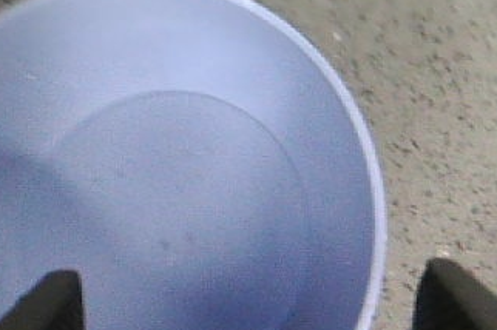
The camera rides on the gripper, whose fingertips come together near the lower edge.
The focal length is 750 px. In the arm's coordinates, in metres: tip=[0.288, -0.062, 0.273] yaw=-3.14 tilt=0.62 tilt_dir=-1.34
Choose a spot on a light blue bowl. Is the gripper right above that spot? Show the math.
Light blue bowl: at (138, 131)
Where the gripper would land: (320, 308)
Offset right in the picture: about -0.069 m
Offset up in the picture: about 0.066 m
Picture right, in the arm's axes = (cos(yaw), sin(yaw)) = (cos(-3.14), sin(-3.14)) = (-1.000, -0.002)
Picture up, in the arm's axes = (-sin(yaw), cos(yaw)) = (0.002, -1.000)
Move = offset right * picture right + offset up * picture up = -0.069 * (-1.000, -0.002) + 0.066 * (0.002, -1.000) = (0.069, -0.066) m
Goal = tip + move = (0.288, -0.062) + (0.069, -0.066) = (0.357, -0.128) m
Distance to move = sqrt(0.069^2 + (-0.066)^2) = 0.095 m
Lined up (within 0.02 m)? 0.095 >= 0.02, so no
